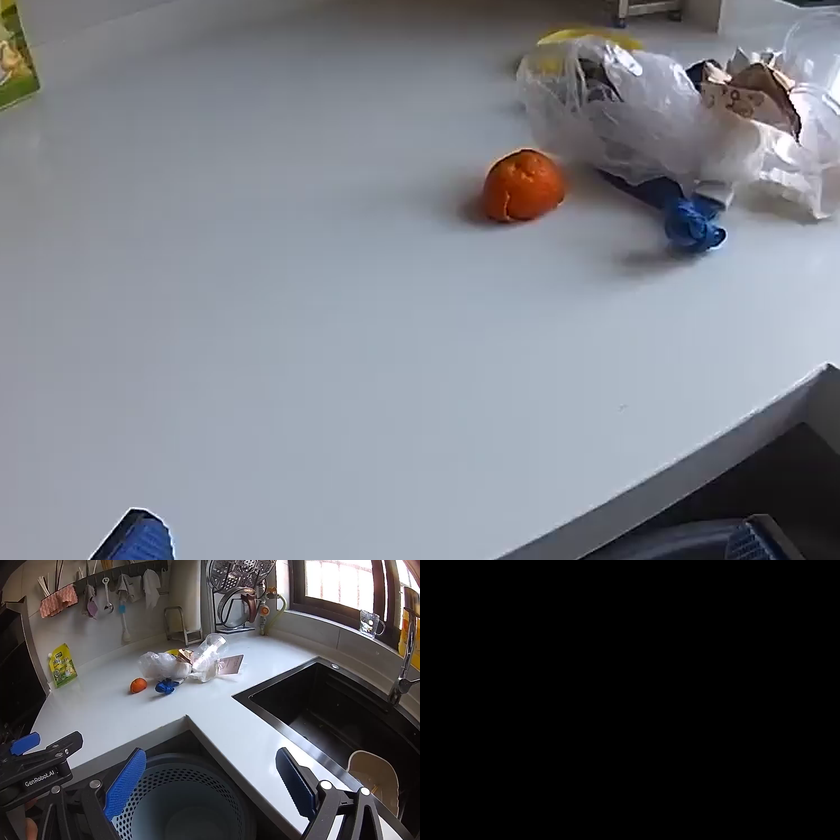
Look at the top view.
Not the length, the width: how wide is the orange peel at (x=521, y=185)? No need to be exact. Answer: 2in.
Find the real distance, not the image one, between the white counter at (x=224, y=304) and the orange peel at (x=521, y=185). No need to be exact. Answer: 6in.
